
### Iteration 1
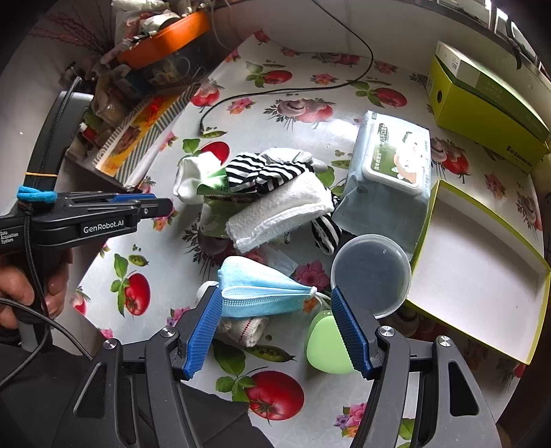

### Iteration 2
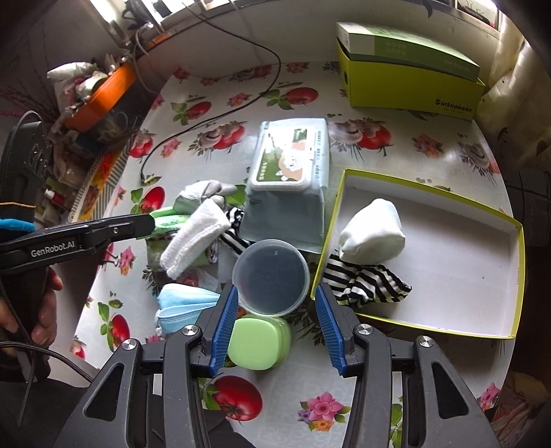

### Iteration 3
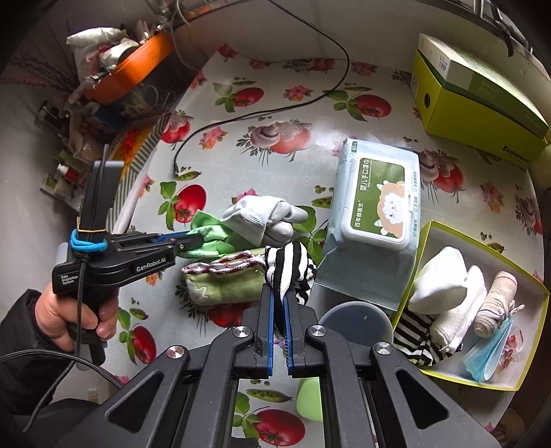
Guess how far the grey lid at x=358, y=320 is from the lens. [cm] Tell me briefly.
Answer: About 15.8 cm.
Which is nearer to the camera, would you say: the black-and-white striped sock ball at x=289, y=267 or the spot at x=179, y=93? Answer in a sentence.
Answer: The nearer one is the black-and-white striped sock ball at x=289, y=267.
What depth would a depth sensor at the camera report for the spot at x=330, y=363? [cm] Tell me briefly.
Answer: Estimated at 6.1 cm.
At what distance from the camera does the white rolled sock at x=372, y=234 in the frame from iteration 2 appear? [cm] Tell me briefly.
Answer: 16.3 cm or so.
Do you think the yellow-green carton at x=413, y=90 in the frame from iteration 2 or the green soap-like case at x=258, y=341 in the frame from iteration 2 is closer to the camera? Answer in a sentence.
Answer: The green soap-like case is closest.
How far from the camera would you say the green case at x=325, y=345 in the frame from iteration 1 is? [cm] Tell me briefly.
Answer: About 14.5 cm from the camera.
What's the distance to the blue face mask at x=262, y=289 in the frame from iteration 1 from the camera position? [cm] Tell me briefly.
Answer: 18.0 cm, roughly.
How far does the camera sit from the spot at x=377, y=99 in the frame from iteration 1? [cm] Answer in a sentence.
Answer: The spot at x=377, y=99 in the frame from iteration 1 sits about 30.0 cm away.
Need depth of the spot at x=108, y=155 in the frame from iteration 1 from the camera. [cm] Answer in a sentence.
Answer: That's 45.6 cm.
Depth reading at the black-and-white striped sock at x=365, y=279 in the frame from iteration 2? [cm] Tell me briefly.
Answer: Estimated at 17.8 cm.
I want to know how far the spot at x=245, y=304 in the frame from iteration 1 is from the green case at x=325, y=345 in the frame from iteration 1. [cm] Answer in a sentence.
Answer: I get 7.4 cm.
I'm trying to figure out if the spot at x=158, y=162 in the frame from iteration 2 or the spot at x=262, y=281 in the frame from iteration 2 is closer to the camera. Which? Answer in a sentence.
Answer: It's the spot at x=262, y=281 in the frame from iteration 2.
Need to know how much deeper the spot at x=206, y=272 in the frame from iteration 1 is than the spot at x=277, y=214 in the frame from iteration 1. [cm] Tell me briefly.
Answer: Approximately 6.1 cm.
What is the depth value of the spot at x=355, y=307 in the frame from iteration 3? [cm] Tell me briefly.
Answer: Roughly 16.0 cm from the viewpoint.
